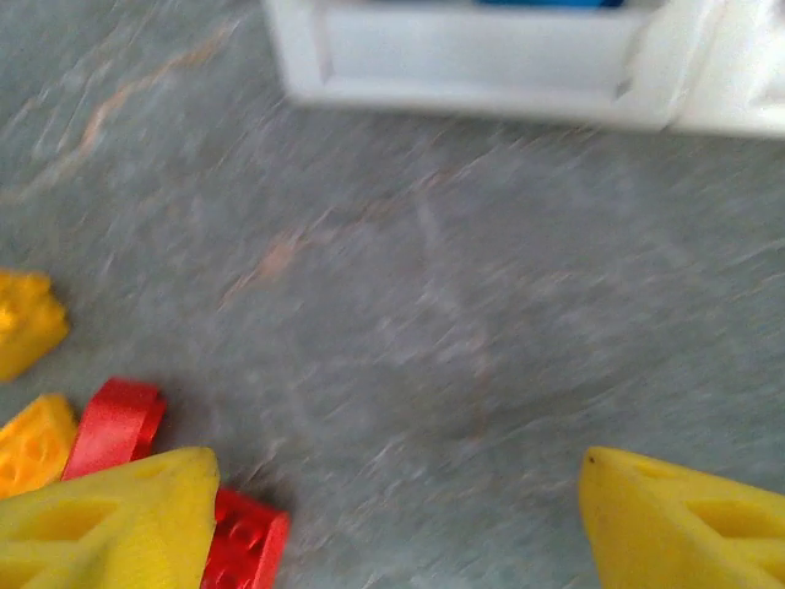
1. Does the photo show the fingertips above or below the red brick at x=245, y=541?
above
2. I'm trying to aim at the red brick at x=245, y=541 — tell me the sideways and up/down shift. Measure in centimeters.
5.1 left, 7.4 down
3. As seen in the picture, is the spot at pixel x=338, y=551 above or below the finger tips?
below
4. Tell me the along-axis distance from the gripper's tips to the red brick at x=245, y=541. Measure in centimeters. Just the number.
3.9
